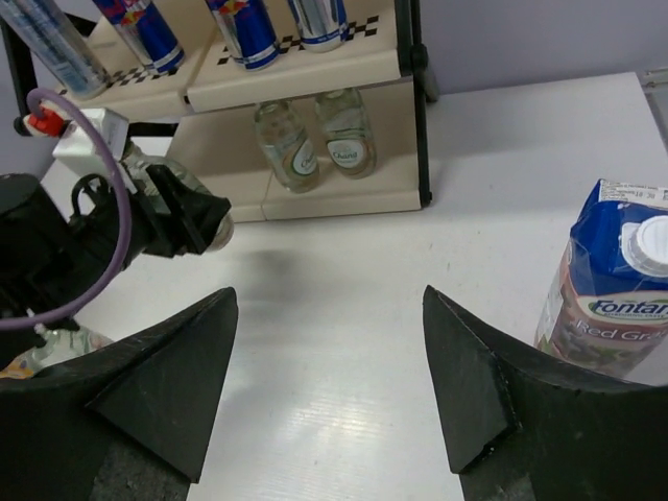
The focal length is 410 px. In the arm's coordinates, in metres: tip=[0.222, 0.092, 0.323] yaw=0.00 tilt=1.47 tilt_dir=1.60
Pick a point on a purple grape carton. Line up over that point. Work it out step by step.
Purple grape carton: pixel (616, 283)
Where the gripper would land: (426, 439)
Gap right in the image ~ 0.136 m
Gap up in the image ~ 0.046 m
Image right, in the arm's axes = (cos(yaw), sin(yaw)) = (cos(0.00), sin(0.00)) = (1.000, 0.000)
Image up, in the arm's axes = (-sin(yaw), cos(yaw)) = (0.000, 1.000)
Move = gap right * image right + gap up * image up = 0.136 * (1.000, 0.000) + 0.046 * (0.000, 1.000) = (0.136, 0.046) m
New position = tip + move = (0.222, 0.092) + (0.136, 0.046) = (0.358, 0.138) m
Distance to move = sqrt(0.136**2 + 0.046**2) = 0.144 m
Lined up before the move (within 0.02 m)? 0.144 >= 0.02, so no
